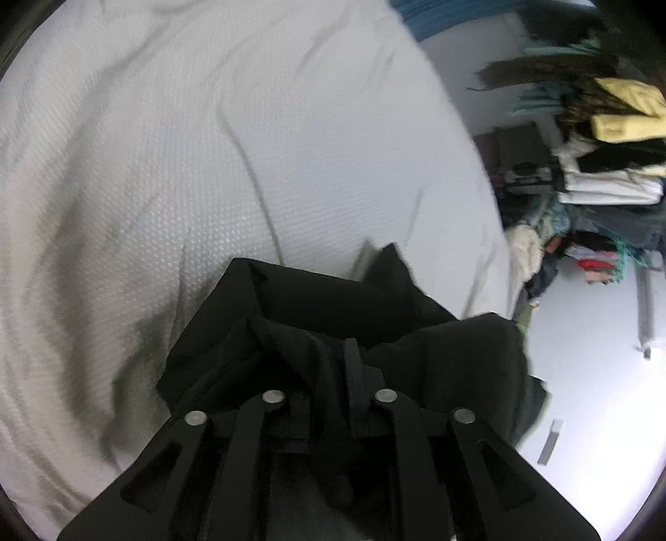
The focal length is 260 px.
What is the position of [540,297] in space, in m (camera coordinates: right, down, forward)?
(1.865, 0.154, 1.674)

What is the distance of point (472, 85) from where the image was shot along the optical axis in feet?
4.474

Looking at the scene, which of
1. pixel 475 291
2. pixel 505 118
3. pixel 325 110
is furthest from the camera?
pixel 505 118

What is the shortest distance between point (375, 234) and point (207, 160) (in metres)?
0.243

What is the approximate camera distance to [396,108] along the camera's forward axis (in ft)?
1.276

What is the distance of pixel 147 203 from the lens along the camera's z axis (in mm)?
172

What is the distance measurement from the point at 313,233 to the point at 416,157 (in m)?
0.300

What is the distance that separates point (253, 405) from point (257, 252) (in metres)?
0.188

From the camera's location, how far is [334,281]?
0.262 meters

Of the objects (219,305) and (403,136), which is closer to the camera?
(219,305)

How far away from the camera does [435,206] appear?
482 mm

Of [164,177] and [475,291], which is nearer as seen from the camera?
[164,177]

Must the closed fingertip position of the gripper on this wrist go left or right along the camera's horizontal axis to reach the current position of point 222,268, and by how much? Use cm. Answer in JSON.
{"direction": "left", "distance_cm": 9.7}

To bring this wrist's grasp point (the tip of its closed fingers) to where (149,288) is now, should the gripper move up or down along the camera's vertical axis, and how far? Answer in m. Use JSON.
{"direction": "up", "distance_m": 0.027}

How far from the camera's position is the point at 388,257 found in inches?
12.95

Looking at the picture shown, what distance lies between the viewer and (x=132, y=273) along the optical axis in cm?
16.7

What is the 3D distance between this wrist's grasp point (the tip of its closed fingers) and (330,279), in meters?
0.134

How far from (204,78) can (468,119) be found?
2.373 m

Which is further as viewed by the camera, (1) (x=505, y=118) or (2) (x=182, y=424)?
(1) (x=505, y=118)

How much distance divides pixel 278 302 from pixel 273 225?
0.082m

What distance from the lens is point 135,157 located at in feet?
0.513

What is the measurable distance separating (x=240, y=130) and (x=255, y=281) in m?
0.158

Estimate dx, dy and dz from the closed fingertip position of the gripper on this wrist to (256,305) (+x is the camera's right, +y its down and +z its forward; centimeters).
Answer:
(-5.8, -1.4, 7.5)

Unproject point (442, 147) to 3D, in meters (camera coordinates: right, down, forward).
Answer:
(0.272, -0.313, 0.507)

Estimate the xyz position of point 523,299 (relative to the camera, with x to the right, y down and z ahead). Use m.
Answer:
(1.477, 0.145, 1.522)

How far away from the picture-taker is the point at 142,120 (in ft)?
0.500

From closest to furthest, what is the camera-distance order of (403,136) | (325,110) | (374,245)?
(325,110) < (374,245) < (403,136)
